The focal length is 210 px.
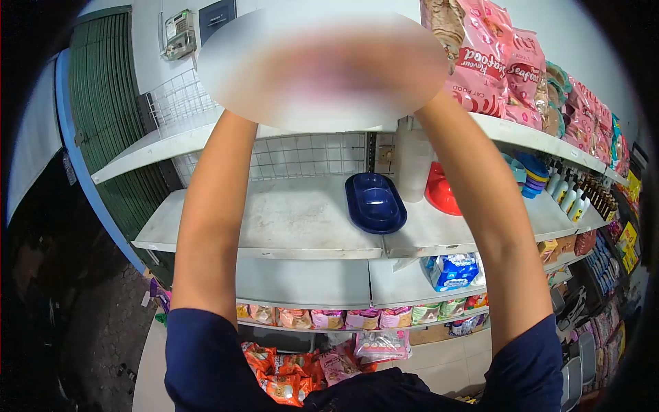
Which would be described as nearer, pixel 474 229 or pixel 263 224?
pixel 474 229

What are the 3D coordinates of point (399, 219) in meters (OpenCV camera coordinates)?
(0.168, 0.006, 0.509)

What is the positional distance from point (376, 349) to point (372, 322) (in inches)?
16.29

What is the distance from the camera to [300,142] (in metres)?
0.705

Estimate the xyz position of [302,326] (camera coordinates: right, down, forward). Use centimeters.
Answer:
(-13.3, 48.0, 83.5)

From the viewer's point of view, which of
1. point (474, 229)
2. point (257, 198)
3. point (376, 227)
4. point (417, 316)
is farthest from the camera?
point (417, 316)

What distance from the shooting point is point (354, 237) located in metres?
0.484

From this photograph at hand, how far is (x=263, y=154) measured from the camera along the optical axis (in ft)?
2.434

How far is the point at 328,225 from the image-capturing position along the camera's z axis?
52.6 cm

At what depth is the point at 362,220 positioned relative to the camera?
0.522m

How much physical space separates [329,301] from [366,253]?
31.7 centimetres

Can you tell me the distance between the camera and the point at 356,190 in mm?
584

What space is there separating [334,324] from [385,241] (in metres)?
0.547

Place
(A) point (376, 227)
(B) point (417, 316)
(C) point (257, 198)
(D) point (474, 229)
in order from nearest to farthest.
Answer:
(D) point (474, 229), (A) point (376, 227), (C) point (257, 198), (B) point (417, 316)

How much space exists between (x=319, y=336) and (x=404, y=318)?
2.246 ft

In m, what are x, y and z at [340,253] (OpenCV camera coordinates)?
(0.017, 0.080, 0.458)

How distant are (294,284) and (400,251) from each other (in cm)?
41.3

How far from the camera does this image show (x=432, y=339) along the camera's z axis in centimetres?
118.5

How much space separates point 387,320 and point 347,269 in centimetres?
31.6

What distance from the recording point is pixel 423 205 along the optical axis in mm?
550

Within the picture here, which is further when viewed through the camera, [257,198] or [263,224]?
[257,198]

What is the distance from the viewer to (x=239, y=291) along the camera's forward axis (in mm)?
747
